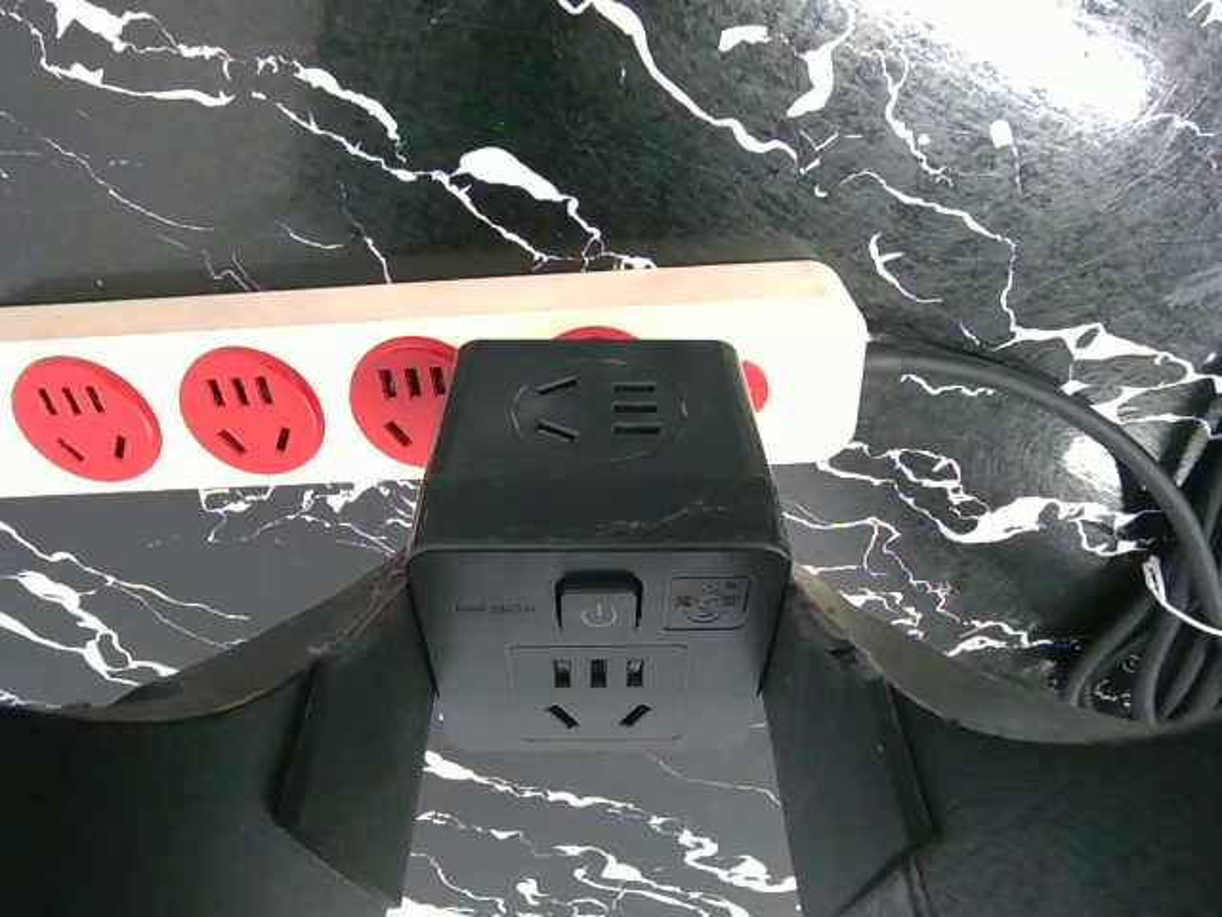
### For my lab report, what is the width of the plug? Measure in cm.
5.7 centimeters

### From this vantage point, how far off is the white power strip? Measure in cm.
18.6 centimeters

